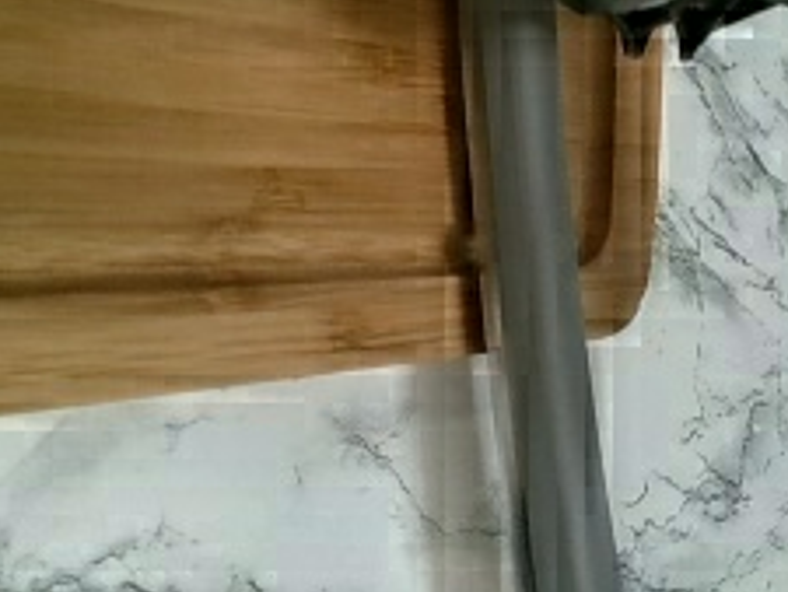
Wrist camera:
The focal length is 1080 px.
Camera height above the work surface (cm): 16.2
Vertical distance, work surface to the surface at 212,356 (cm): 2.0
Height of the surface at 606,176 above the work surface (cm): 2.0
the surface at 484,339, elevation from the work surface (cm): 2.2
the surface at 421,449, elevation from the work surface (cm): 0.0
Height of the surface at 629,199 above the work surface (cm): 2.2
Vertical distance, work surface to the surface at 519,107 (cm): 3.5
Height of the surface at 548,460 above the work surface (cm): 3.7
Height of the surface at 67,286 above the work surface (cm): 1.9
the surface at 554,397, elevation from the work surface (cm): 3.8
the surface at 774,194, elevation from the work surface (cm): 0.0
